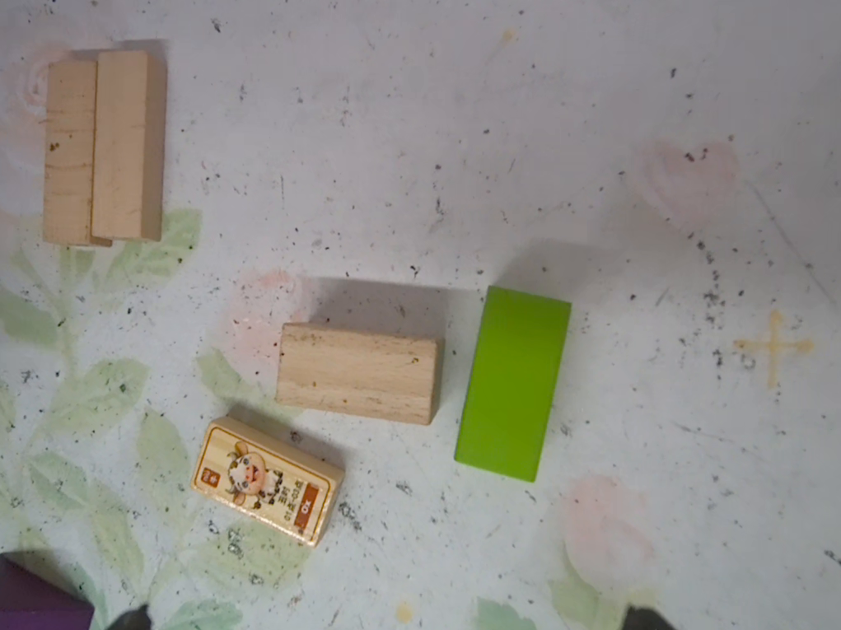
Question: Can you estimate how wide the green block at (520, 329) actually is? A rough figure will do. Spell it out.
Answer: three centimetres

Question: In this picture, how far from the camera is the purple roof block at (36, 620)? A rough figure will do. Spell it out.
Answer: twenty-five centimetres

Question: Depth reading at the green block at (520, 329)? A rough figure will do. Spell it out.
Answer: nineteen centimetres

